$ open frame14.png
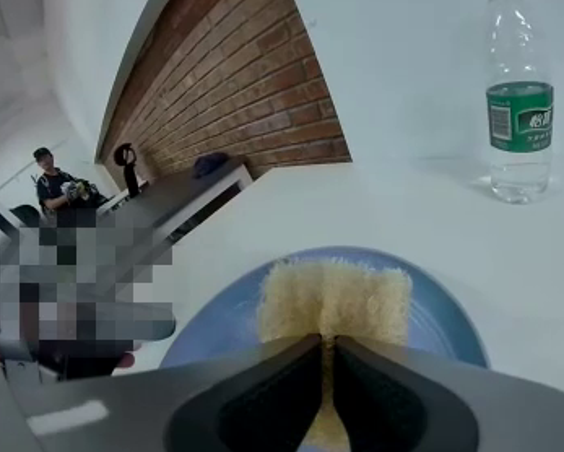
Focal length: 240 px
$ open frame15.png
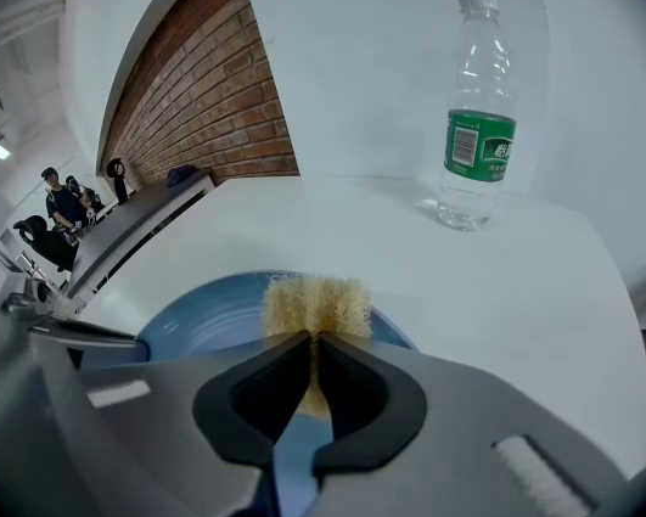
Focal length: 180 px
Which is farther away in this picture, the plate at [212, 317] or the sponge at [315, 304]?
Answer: The plate is deeper.
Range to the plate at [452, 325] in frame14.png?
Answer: Looks like 4.8 inches.
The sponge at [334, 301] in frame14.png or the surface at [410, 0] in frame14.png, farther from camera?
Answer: The surface at [410, 0] in frame14.png is further away.
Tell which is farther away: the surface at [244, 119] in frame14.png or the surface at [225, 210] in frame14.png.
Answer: I think the surface at [244, 119] in frame14.png.
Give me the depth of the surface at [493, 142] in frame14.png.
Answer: Roughly 6.9 inches from the viewpoint.
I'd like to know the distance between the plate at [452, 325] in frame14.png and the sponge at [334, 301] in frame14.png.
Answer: roughly 3.3 inches
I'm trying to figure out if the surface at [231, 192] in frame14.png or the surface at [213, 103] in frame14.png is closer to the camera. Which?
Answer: The surface at [213, 103] in frame14.png, I think.
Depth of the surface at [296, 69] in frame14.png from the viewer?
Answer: Roughly 23.9 inches.
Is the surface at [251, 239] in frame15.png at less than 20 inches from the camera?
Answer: Yes.
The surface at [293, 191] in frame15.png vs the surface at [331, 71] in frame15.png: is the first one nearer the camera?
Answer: No.
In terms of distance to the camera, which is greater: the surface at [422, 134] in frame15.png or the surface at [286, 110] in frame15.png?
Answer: Farther: the surface at [286, 110] in frame15.png
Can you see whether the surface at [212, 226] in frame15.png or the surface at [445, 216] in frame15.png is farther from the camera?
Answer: Probably the surface at [212, 226] in frame15.png.
